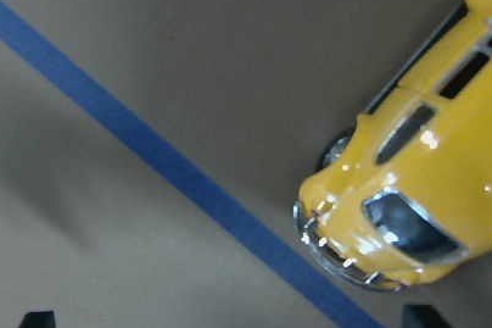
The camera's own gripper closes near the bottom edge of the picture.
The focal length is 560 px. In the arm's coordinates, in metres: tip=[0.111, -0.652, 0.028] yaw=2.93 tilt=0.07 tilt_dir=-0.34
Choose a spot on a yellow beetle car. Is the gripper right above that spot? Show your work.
Yellow beetle car: at (451, 162)
Going straight down, the gripper lands at: (223, 282)
Gap right in the picture ≈ 0.057 m
Gap up in the picture ≈ 0.047 m
Picture right, in the arm's axes = (cos(yaw), sin(yaw)) = (cos(2.93), sin(2.93)) = (-0.978, 0.210)
Picture up, in the arm's axes = (-sin(yaw), cos(yaw)) = (-0.210, -0.978)
Move = gap right × picture right + gap up × picture up = 0.057 × (-0.978, 0.210) + 0.047 × (-0.210, -0.978) = (-0.066, -0.034) m
Target = tip + move = (0.111, -0.652) + (-0.066, -0.034) = (0.045, -0.686) m
Distance to move = √((-0.066)² + (-0.034)²) = 0.074 m
Lined up (within 0.02 m)? 0.074 ≥ 0.02, so no
